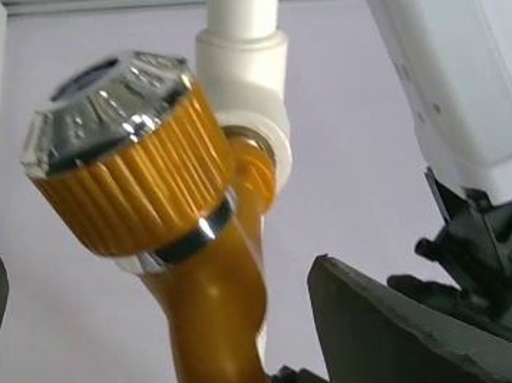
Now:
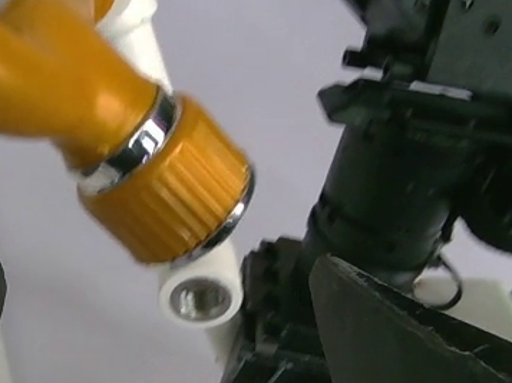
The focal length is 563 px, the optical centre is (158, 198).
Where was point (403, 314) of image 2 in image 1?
on the gripper
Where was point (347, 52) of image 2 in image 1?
[422, 240]
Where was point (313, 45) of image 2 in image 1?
[357, 137]
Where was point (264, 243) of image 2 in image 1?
[286, 369]
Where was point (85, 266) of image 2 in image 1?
[83, 281]
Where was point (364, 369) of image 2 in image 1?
on the gripper
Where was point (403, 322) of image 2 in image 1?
on the gripper
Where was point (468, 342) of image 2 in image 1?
on the gripper
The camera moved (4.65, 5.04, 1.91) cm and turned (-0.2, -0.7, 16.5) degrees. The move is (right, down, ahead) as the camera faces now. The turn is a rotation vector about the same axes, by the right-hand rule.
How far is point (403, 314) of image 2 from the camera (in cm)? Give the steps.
Same point in image 1: it moves with the camera, so can't triangulate
Depth by eye ≈ 9.6 cm
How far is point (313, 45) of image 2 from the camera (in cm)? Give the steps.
Same point in image 1: (357, 137)
Lens distortion: small
With the camera's turn undone = (357, 137) rotated by (0.2, 0.7, -16.5) degrees = (339, 80)
Shift in y = 80 - 45 = 35 px
Pixels from centre = 80 - 198 = -118 px
Depth = (focal length × move down - pixels from centre × move ahead) / shift = (563 × 5.04 - (-118) × 1.91) / 35 = (2837.52 - (-225.38)) / 35 = 3062.9 / 35 = 87.5 cm
